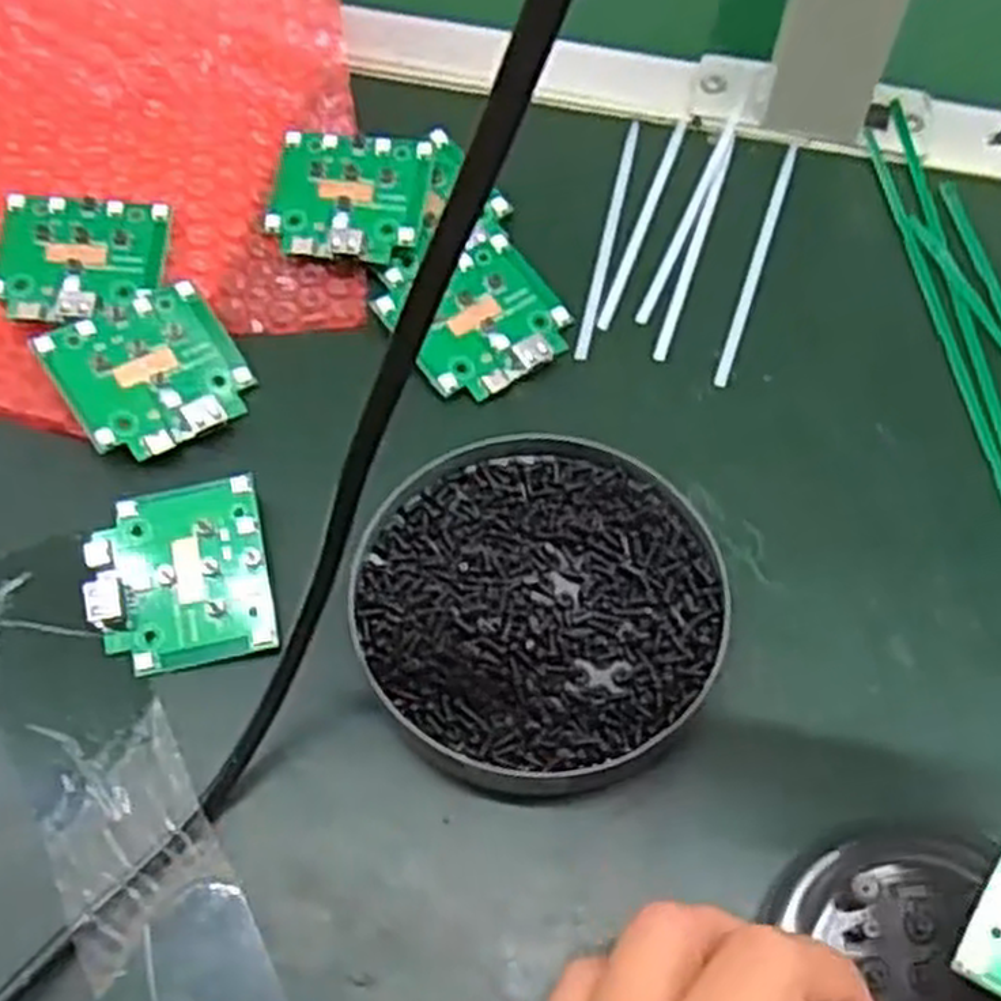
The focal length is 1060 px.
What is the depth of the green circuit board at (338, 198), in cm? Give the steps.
Edge pixels: (268, 198), (428, 198)
True size ~ 6.0 cm
Size in the image = 428 - 268 = 160 px
Distance = focal length * true size / size in the image = 1060 * 6.0 / 160 = 39.8 cm
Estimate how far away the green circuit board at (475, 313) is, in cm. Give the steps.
Edge pixels: (400, 259), (504, 392)
True size ~ 6.1 cm
Size in the image = sqrt((504 - 400)**2 + (392 - 259)**2) = 169 px
Distance = focal length * true size / size in the image = 1060 * 6.1 / 169 = 38.3 cm
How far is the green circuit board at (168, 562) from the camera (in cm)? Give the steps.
Edge pixels: (82, 599), (267, 561)
True size ~ 5.9 cm
Size in the image = sqrt((267 - 82)**2 + (599 - 561)**2) = 189 px
Distance = focal length * true size / size in the image = 1060 * 5.9 / 189 = 33.1 cm
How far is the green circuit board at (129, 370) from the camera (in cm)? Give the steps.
Edge pixels: (73, 417), (232, 337)
True size ~ 6.1 cm
Size in the image = sqrt((232 - 73)**2 + (417 - 337)**2) = 178 px
Distance = focal length * true size / size in the image = 1060 * 6.1 / 178 = 36.3 cm
